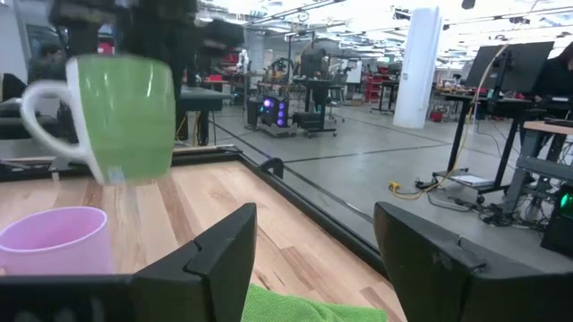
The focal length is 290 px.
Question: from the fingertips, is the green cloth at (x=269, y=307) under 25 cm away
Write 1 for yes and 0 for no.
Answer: 1

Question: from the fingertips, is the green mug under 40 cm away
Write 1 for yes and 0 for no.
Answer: 1

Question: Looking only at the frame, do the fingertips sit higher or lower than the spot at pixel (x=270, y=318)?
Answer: higher

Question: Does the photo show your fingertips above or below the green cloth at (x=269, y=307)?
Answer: above

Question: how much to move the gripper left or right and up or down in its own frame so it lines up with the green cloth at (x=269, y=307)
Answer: 2.6 cm to the left; 15.3 cm down

